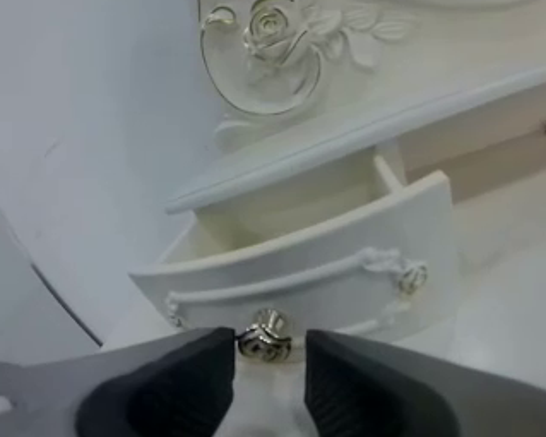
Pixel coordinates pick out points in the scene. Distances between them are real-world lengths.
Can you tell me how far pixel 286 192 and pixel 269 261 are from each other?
0.080 metres

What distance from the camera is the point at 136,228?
0.445m

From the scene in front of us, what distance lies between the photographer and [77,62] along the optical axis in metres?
0.309

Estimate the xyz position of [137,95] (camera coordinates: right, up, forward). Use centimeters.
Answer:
(-19.4, 17.5, 32.0)

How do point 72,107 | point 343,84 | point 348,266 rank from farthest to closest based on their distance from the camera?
point 72,107 → point 343,84 → point 348,266

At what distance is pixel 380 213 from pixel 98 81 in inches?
17.13

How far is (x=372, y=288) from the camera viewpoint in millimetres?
107

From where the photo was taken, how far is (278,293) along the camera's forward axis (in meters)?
0.113

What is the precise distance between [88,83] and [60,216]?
0.331 m

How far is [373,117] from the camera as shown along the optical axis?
0.138 meters

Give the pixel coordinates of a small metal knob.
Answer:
[266,340]

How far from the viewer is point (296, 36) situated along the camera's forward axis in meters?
0.204

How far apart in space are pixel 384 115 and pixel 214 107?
0.238 meters

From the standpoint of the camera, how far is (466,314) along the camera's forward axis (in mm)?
123

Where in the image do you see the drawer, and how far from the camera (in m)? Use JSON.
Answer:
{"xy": [307, 263], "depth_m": 0.106}

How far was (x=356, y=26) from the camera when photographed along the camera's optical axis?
20.3 centimetres

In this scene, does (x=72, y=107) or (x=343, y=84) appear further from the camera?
(x=72, y=107)

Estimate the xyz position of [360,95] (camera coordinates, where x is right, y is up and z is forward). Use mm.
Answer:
(89, 124, 238)

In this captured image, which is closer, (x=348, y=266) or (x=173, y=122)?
(x=348, y=266)
